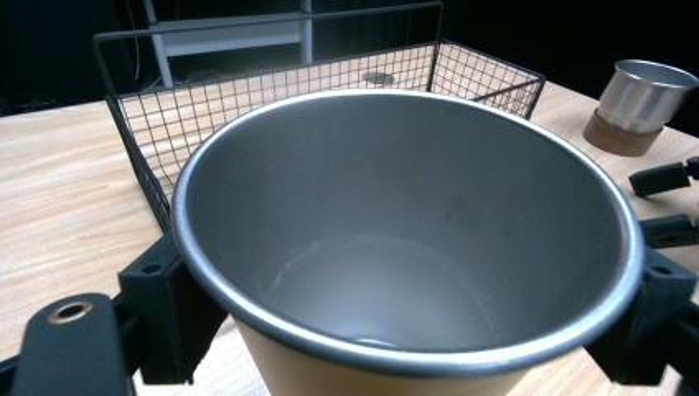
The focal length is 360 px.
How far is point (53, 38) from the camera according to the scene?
134.8 centimetres

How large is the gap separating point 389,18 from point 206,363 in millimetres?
2700

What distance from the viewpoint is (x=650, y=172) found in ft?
1.09

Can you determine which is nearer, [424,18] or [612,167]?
[612,167]

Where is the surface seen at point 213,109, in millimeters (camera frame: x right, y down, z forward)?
(-162, -105, 425)

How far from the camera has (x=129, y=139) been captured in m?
0.22

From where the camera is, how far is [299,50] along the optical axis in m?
2.33

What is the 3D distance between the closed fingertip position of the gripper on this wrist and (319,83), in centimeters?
42.5

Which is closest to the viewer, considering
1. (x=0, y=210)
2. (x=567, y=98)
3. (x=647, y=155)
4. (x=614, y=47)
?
(x=0, y=210)

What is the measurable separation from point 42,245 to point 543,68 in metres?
1.30

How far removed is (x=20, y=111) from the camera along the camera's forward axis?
1.61 meters

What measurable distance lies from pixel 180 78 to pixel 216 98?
1855mm

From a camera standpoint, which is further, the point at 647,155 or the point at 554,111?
the point at 554,111

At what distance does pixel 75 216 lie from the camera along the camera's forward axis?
10.76 inches

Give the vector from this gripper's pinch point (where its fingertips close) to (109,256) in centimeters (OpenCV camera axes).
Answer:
(-17.6, 3.3, 13.3)

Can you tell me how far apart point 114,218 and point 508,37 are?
133.0 centimetres

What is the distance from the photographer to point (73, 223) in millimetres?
267

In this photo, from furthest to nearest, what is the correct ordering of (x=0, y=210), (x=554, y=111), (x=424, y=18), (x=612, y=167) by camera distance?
(x=424, y=18), (x=554, y=111), (x=612, y=167), (x=0, y=210)

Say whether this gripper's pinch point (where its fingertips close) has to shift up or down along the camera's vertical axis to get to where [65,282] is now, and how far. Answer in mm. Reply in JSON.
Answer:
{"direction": "down", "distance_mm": 47}

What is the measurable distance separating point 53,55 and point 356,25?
1.69 metres

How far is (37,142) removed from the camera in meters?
0.35

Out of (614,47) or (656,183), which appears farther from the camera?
(614,47)

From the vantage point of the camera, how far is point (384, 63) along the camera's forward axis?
586 mm

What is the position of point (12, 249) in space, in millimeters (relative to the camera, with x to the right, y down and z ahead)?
(-232, 36, 245)

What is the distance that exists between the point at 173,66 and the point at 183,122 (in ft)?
6.20

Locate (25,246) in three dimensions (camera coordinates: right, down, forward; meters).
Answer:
(-0.226, 0.034, 0.248)

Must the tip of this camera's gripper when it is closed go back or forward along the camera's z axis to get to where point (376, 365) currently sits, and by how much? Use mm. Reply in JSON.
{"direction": "back", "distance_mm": 71}
